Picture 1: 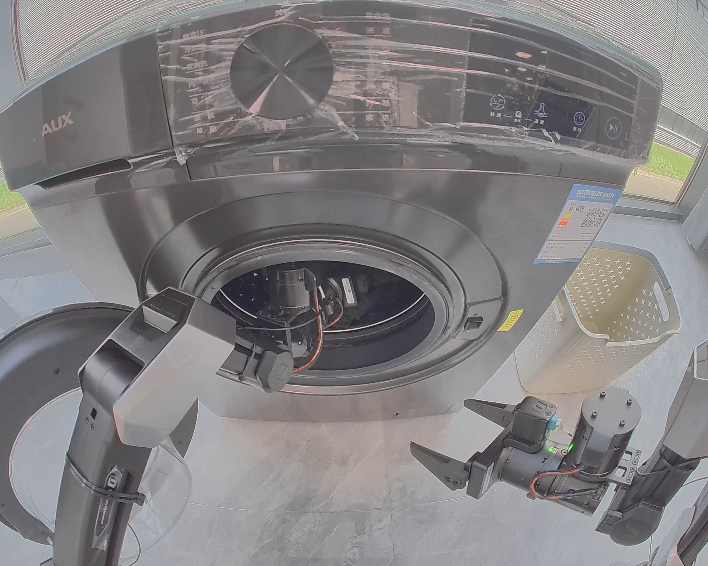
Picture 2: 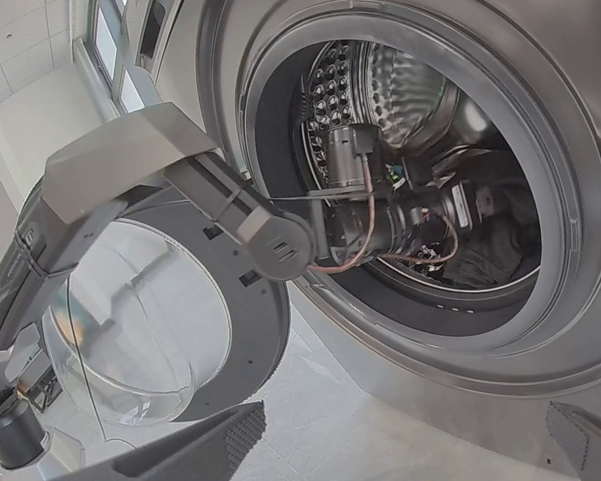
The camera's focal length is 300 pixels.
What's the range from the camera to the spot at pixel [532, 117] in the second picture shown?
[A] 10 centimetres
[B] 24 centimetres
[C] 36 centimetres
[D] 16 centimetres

A

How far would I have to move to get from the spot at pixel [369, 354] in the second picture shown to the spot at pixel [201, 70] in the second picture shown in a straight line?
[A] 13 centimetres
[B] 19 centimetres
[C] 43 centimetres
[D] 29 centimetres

C

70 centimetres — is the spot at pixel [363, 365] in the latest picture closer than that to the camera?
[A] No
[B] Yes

B

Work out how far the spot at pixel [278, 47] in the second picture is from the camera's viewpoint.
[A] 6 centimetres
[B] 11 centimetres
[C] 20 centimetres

C

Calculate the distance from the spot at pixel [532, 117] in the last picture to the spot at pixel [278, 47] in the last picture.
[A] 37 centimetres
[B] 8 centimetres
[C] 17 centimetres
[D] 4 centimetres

C

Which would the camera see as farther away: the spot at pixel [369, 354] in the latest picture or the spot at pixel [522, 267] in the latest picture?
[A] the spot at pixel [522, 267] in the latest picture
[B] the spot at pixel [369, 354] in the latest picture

B

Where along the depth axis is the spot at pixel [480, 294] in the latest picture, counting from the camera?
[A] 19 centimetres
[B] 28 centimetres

B

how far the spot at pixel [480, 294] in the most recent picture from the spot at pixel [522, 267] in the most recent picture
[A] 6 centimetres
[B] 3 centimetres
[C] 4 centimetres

A

